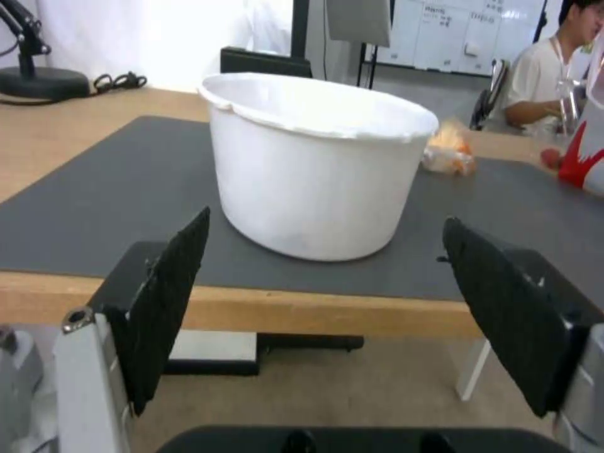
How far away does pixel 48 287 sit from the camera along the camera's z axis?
23.1 cm

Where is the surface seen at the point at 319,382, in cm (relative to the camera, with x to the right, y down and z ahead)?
(6.6, 44.5, 117.0)

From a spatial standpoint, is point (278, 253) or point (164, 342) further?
point (278, 253)

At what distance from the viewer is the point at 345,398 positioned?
113.1cm

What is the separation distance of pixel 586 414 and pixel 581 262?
1.243 ft

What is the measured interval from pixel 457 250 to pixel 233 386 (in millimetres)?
1128

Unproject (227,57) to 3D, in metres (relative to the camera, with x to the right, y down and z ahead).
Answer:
(-0.164, -0.281, 0.669)

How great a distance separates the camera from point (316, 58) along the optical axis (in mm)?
2813

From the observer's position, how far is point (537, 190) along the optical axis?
52.3cm

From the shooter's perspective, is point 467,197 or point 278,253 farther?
point 467,197

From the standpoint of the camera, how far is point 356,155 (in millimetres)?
240

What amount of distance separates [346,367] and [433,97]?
8.203 feet

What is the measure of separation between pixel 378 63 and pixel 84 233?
2.804 m

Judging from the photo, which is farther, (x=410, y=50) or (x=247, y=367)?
(x=410, y=50)

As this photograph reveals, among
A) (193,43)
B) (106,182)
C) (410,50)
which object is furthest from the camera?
(410,50)

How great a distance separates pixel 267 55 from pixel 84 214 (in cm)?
50.6

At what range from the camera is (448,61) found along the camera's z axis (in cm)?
274.4

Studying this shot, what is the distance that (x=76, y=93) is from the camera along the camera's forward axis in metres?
0.621

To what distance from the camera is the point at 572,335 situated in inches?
2.84

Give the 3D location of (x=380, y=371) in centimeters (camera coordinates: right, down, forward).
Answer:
(32.2, 44.0, 124.2)

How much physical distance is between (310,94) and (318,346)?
1.013 meters

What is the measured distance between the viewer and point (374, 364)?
1.265m

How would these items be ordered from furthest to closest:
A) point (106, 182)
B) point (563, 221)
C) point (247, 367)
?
point (247, 367)
point (563, 221)
point (106, 182)
